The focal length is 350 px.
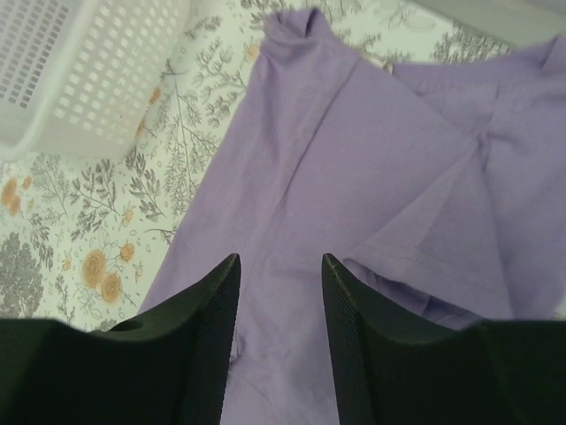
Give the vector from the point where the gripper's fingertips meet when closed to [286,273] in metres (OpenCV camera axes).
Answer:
(0.004, 0.019, 0.086)

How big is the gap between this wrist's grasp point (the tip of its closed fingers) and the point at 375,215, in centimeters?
9.0

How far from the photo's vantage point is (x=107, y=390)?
0.150 feet

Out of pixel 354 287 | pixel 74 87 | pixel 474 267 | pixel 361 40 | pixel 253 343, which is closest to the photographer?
pixel 354 287

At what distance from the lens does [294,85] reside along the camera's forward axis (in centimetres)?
25.9

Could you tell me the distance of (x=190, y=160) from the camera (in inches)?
12.74

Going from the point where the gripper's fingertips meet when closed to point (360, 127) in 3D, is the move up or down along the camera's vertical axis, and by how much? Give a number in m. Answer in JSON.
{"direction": "up", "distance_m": 0.078}

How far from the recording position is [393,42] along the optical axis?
24.3cm

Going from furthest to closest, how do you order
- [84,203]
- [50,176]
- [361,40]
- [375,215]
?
[50,176]
[84,203]
[361,40]
[375,215]

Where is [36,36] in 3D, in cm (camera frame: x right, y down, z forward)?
(-35.7, -26.0, 49.7)

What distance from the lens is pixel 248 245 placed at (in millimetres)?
255

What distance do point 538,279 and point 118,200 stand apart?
0.363 m

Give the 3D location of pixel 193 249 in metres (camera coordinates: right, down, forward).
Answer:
(-0.073, 0.026, 0.280)

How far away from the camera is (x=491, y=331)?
3.3cm

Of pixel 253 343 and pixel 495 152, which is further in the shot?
pixel 253 343

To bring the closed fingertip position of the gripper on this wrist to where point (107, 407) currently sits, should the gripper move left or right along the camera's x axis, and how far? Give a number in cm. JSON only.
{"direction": "left", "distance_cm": 2.2}

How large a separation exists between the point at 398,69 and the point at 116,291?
312 mm

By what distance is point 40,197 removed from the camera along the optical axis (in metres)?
0.463

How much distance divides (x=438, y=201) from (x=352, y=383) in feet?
0.470

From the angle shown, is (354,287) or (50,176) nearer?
(354,287)

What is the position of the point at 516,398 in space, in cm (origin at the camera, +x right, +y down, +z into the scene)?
(2.0, 1.6, 3.0)

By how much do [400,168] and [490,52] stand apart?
89mm

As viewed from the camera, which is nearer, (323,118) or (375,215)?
(375,215)

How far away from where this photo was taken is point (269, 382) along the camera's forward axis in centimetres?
22.3

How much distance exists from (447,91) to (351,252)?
0.366 feet

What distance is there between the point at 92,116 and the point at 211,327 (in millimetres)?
297

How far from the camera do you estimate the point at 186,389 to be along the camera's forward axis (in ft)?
0.226
